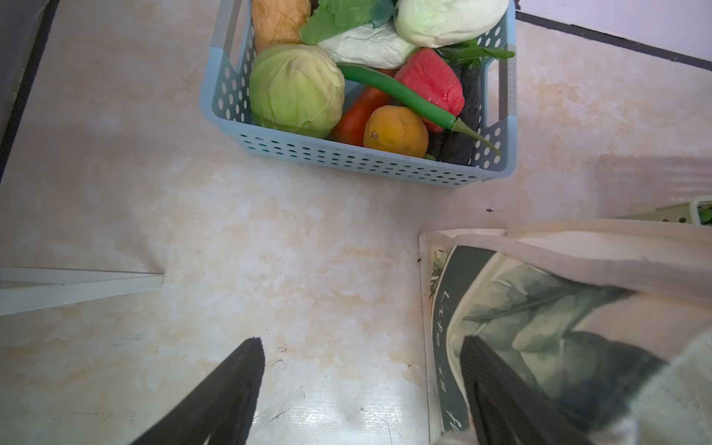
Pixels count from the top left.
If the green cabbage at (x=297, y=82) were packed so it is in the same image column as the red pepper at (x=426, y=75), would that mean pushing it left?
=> no
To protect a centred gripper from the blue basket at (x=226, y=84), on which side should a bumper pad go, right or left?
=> left
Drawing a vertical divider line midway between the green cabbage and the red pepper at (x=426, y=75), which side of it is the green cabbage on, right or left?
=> left
